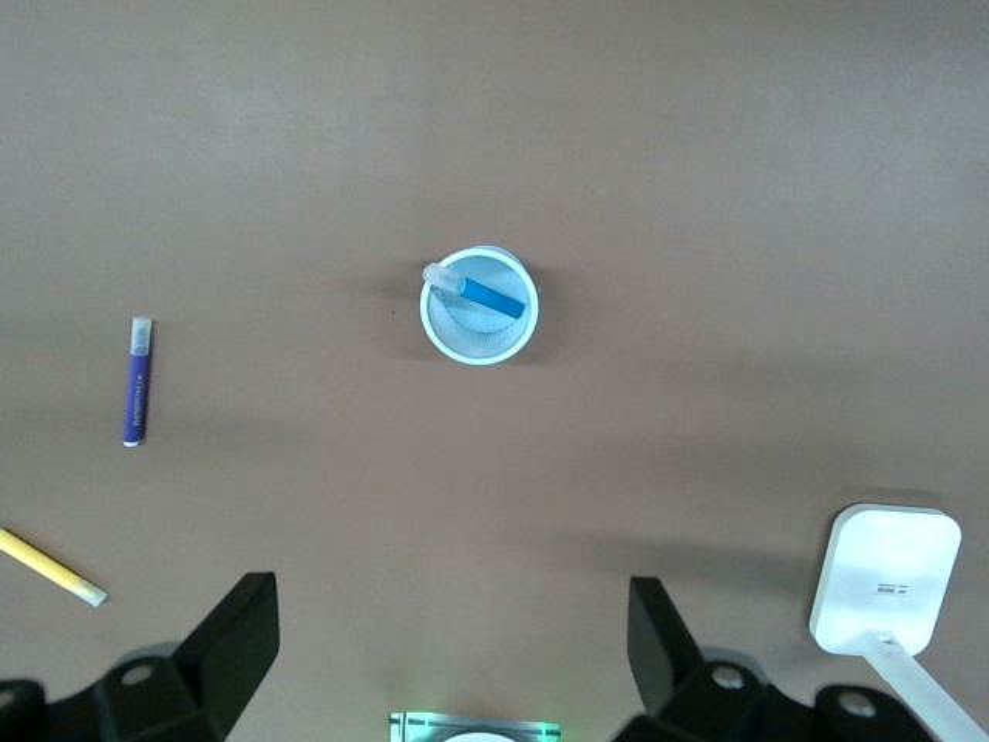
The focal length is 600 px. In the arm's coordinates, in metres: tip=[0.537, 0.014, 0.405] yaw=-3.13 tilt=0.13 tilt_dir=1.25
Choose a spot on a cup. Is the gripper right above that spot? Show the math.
Cup: pixel (482, 333)
Spot straight below the gripper: (497, 354)
Gap right in the image ~ -0.016 m
Gap up in the image ~ 0.003 m
Image right, in the arm's axes = (cos(yaw), sin(yaw)) = (cos(-3.13), sin(-3.13)) = (-1.000, -0.012)
Image up, in the arm's axes = (-sin(yaw), cos(yaw)) = (0.012, -1.000)
Move = gap right * image right + gap up * image up = -0.016 * (-1.000, -0.012) + 0.003 * (0.012, -1.000) = (0.016, -0.003) m
Goal = tip + move = (0.537, 0.014) + (0.016, -0.003) = (0.553, 0.011) m
Length of the move = sqrt(0.016**2 + (-0.003)**2) = 0.016 m
Lined up (within 0.02 m)? 0.016 < 0.02, so yes
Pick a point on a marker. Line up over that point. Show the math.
Marker: pixel (479, 292)
Spot straight below the gripper: (497, 354)
Gap right in the image ~ -0.014 m
Gap up in the image ~ 0.046 m
Image right, in the arm's axes = (cos(yaw), sin(yaw)) = (cos(-3.13), sin(-3.13)) = (-1.000, -0.012)
Image up, in the arm's axes = (-sin(yaw), cos(yaw)) = (0.012, -1.000)
Move = gap right * image right + gap up * image up = -0.014 * (-1.000, -0.012) + 0.046 * (0.012, -1.000) = (0.015, -0.046) m
Goal = tip + move = (0.537, 0.014) + (0.015, -0.046) = (0.552, -0.032) m
Length of the move = sqrt(0.015**2 + (-0.046)**2) = 0.048 m
Already lined up (within 0.02 m)? 0.048 >= 0.02, so no
